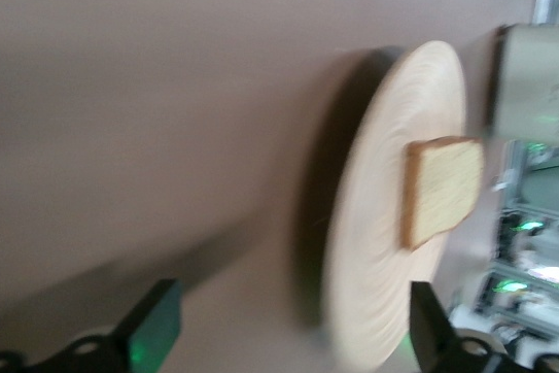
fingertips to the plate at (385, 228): 21.7 centimeters.
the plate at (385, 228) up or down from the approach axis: Down.
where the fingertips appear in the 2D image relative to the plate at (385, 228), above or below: Below.
